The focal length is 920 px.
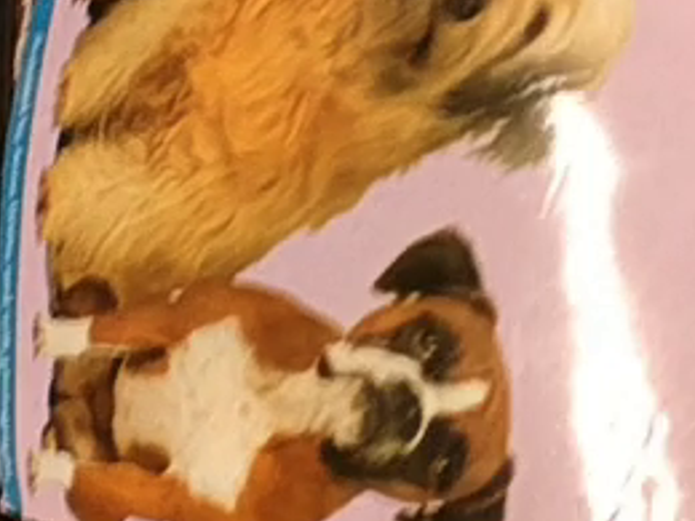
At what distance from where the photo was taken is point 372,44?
0.400 ft

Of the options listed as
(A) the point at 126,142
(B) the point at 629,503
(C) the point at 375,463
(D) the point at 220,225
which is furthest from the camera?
(A) the point at 126,142

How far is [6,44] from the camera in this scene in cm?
22.4

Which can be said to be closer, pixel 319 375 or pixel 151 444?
pixel 319 375

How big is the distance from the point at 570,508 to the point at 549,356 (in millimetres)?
17

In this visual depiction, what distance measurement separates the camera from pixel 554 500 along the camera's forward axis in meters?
0.098

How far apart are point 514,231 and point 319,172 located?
0.107 ft

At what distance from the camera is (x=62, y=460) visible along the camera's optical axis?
170mm

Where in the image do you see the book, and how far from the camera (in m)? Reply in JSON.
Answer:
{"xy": [498, 86], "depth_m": 0.108}

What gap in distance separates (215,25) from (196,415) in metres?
0.063

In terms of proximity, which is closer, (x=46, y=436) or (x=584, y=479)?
(x=584, y=479)

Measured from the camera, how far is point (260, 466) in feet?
0.421

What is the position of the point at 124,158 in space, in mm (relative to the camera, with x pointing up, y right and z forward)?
(18, -40, 160)

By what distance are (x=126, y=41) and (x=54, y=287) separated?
50mm

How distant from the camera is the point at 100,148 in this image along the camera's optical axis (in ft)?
0.548

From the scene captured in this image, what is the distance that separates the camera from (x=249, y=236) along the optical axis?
0.134 m

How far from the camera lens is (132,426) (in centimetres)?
15.1

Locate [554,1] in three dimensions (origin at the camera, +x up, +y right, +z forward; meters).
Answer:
(0.031, 0.024, 0.104)
